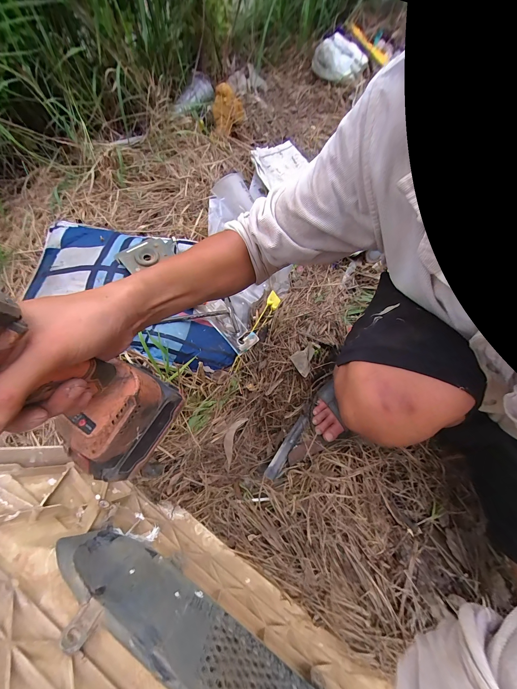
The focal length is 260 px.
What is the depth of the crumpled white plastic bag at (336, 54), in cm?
91.8
